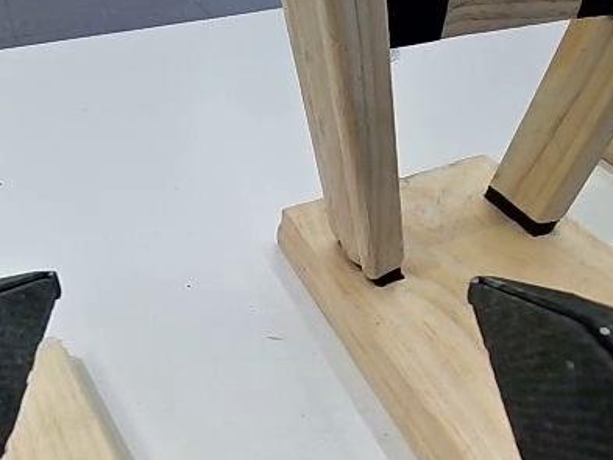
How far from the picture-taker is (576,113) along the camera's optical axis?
0.218 meters

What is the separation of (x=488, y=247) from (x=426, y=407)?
0.097 m

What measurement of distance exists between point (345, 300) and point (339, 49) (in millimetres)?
107

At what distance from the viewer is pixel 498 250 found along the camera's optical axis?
0.234 metres

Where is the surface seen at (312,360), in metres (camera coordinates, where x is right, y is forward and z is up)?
(0.003, 0.208, -0.059)

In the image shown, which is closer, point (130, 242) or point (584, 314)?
point (584, 314)

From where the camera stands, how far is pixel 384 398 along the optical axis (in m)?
0.191

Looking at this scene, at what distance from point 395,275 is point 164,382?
111 mm

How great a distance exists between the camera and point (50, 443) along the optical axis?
0.499 ft

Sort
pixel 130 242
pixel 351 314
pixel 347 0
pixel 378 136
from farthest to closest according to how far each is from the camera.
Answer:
pixel 130 242 > pixel 351 314 > pixel 378 136 > pixel 347 0

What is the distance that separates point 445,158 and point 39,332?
299 millimetres

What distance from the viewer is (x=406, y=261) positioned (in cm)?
22.5

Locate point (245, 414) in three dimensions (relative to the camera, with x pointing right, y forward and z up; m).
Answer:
(-0.025, 0.187, -0.075)

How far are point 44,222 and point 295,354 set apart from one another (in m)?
0.166

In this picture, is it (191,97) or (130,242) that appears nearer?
(130,242)

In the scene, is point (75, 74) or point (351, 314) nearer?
point (351, 314)

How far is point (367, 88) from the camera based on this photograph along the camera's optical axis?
0.149 metres

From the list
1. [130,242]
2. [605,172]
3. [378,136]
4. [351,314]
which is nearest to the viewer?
[378,136]

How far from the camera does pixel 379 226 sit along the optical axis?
0.188m

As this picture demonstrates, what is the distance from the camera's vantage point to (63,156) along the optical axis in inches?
12.16

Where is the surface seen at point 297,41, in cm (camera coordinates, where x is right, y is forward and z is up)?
(-0.3, 16.0, 6.1)

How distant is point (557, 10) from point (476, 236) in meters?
0.100

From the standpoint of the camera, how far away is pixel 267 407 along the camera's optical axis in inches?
7.47
